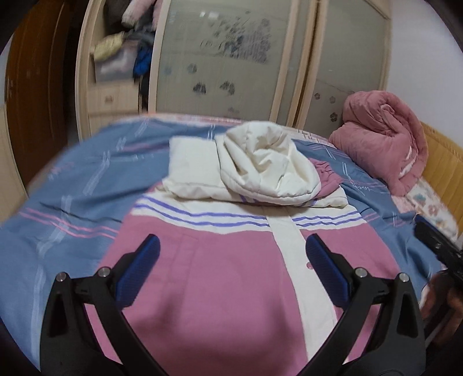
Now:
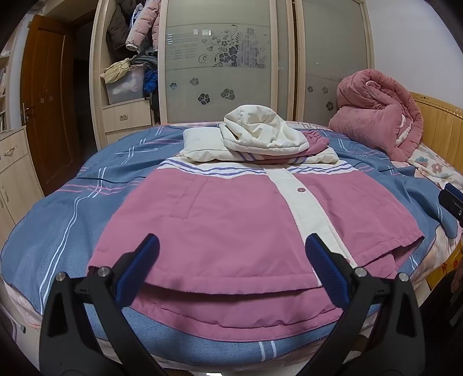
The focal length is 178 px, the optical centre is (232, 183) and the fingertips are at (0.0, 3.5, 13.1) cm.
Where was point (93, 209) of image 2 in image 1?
[61, 265]
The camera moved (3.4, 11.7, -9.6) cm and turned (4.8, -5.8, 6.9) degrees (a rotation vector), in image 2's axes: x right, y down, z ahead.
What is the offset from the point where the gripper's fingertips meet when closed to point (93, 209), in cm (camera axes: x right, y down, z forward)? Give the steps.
Match in image 1: (61, 265)
Lens distortion: too large to triangulate
Estimated depth ≈ 24.3 cm
Right of the camera ≈ -24.5 cm
Down from the camera ≈ 4.6 cm
Offset = (right, down, depth) - fingertips = (-24.5, 4.6, 24.3) - (0.0, 3.5, 13.1) = (-24.5, 1.1, 11.2) cm
Would the fingertips close on that exact spot? no
